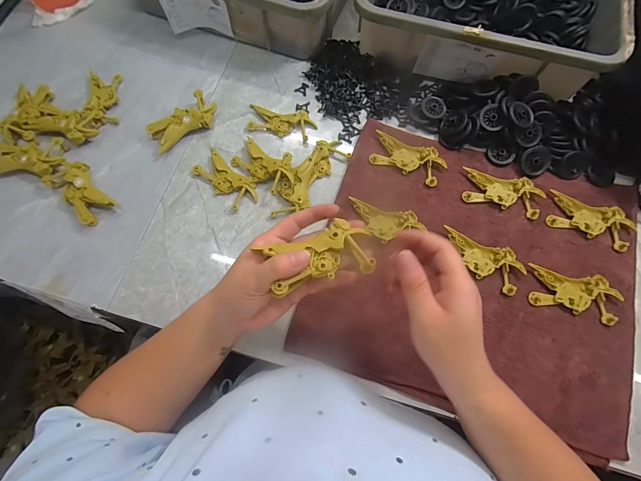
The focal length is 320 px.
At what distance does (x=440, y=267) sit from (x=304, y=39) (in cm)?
41.6

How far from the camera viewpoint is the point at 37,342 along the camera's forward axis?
732 millimetres

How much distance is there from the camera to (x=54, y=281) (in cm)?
41.3

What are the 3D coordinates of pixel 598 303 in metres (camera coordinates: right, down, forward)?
(0.336, 0.076, 0.387)

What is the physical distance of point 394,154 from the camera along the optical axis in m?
0.45

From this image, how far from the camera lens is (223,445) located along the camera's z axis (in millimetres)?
225

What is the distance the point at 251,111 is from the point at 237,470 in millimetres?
449

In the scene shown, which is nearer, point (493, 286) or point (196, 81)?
point (493, 286)

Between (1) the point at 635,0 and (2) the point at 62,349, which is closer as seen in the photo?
(1) the point at 635,0

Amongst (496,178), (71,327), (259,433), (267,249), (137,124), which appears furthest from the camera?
(71,327)

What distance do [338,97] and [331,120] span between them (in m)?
0.04

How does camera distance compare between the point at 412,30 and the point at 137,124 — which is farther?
the point at 137,124

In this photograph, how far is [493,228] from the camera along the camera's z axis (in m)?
0.42

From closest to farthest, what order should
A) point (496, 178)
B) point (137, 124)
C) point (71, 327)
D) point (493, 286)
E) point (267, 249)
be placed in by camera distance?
point (267, 249), point (493, 286), point (496, 178), point (137, 124), point (71, 327)

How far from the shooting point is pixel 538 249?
413mm

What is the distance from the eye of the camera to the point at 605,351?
0.37 meters

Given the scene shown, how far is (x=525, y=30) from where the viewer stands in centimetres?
48.8

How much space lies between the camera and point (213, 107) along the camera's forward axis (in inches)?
18.75

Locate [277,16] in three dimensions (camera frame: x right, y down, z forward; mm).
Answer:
(-62, -321, 459)

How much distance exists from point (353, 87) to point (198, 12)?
270 millimetres

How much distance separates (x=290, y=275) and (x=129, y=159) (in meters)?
0.35

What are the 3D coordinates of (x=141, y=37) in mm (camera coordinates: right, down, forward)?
(-301, -341, 538)

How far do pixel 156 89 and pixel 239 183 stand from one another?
0.23 m
